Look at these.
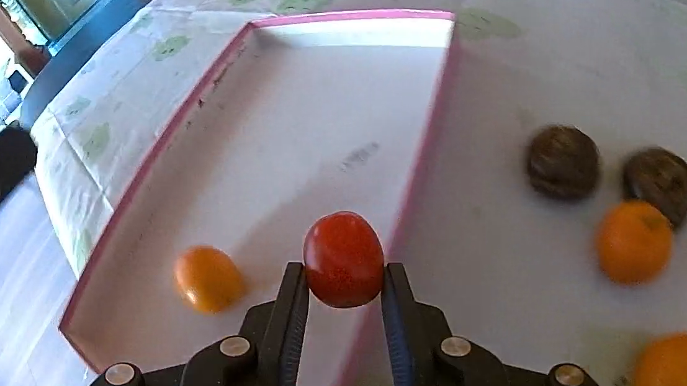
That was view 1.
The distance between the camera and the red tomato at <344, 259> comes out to 11.3 centimeters.
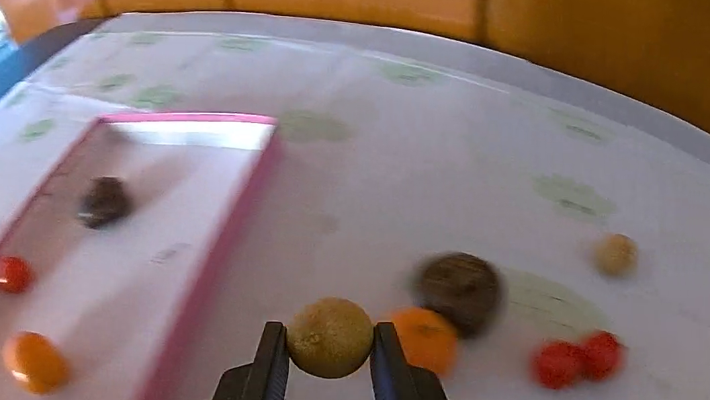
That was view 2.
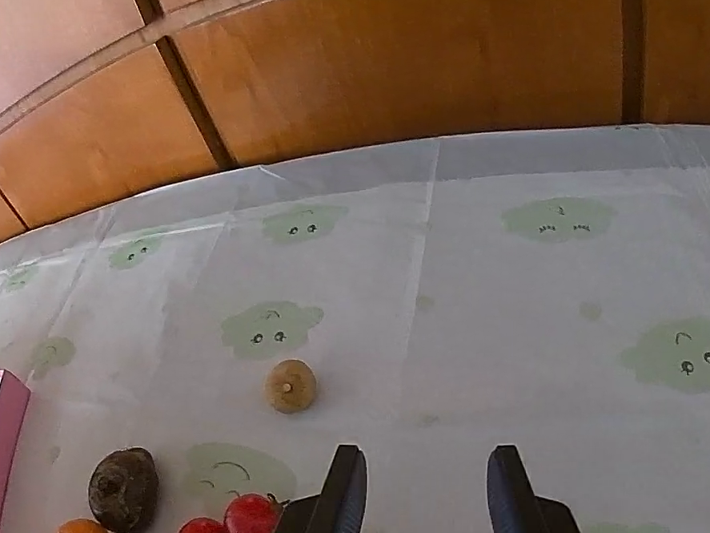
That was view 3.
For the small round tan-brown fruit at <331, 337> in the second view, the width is 2.4 centimeters.
